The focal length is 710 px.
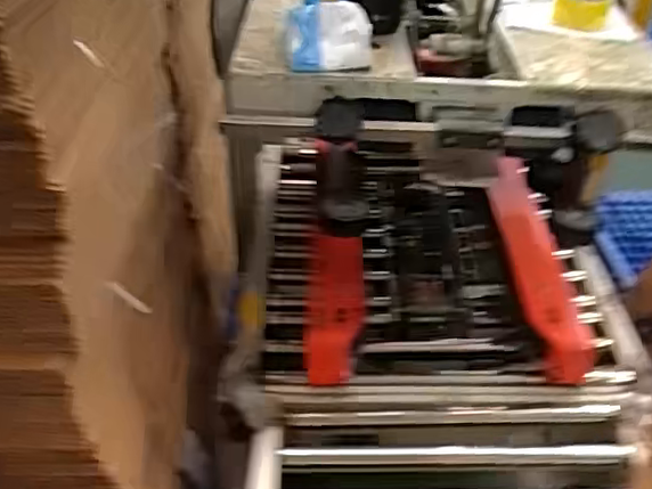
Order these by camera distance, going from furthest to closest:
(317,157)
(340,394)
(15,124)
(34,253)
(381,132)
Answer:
(317,157) → (340,394) → (381,132) → (34,253) → (15,124)

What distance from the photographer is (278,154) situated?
170.6 centimetres

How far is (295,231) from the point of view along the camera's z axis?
4.938ft

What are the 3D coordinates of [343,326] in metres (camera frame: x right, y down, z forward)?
(0.031, 0.127, 1.114)

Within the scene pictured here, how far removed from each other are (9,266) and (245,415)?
479mm

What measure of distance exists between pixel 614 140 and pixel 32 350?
0.81m

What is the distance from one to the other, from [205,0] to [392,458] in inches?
34.17

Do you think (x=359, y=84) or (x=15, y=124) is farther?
(x=359, y=84)

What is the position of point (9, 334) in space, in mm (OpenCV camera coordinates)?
(-357, 101, 832)

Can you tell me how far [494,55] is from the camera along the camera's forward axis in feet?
3.65

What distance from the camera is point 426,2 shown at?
1377mm

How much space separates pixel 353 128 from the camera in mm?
930

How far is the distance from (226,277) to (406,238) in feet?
1.42

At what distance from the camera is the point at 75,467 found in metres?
0.98

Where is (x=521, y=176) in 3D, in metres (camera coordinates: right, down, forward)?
(0.314, -0.110, 1.105)

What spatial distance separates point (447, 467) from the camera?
1.05 metres

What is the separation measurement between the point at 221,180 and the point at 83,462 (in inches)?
29.97

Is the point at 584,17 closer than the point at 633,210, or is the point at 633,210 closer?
the point at 584,17

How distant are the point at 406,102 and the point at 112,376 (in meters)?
0.56

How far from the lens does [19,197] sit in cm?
73.9

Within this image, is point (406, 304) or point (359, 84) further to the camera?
point (406, 304)

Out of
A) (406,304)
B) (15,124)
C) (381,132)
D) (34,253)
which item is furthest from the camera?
(406,304)

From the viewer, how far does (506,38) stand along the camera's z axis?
1090 mm
